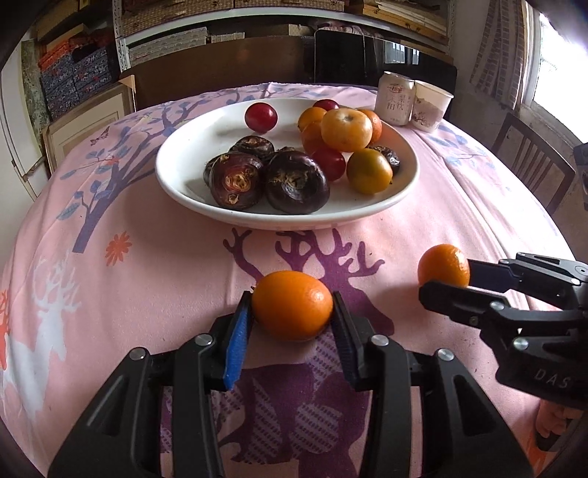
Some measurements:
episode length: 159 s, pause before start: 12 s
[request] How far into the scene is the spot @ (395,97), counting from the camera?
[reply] 282 mm
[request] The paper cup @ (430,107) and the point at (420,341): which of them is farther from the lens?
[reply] the paper cup @ (430,107)
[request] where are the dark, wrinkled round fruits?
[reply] they're in the white dish on the table.
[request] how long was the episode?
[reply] the episode was 159 s long.
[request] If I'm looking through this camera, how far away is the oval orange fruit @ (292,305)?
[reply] 98 mm
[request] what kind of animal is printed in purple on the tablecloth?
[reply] a deer with antlers
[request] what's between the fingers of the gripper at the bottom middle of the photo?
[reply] it has a small round orange fruit between its fingers.
